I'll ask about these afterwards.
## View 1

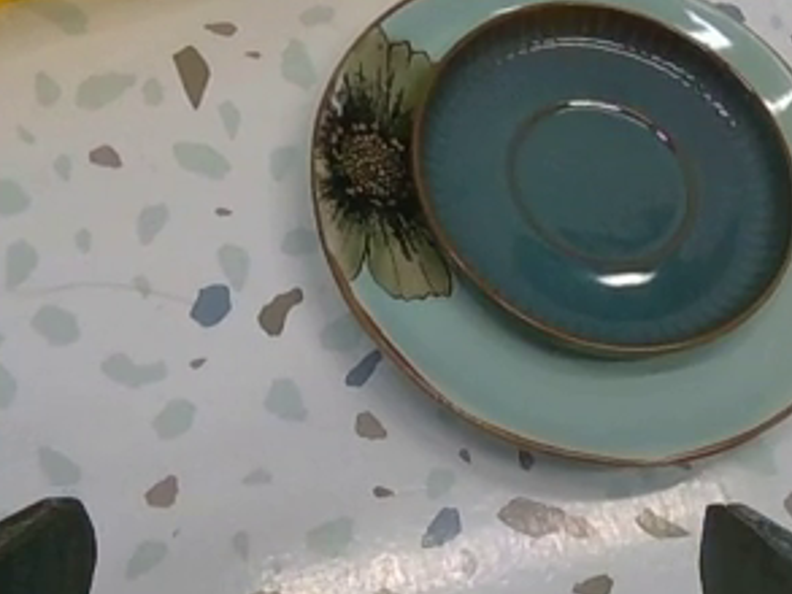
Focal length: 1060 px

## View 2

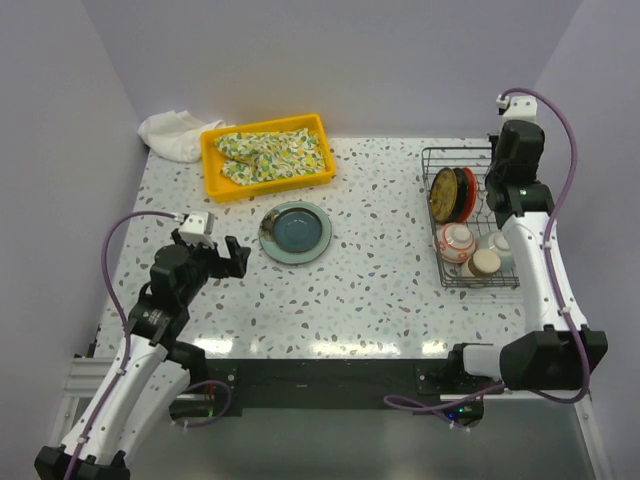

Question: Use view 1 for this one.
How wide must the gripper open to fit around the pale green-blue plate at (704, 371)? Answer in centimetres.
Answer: Roughly 20 cm.

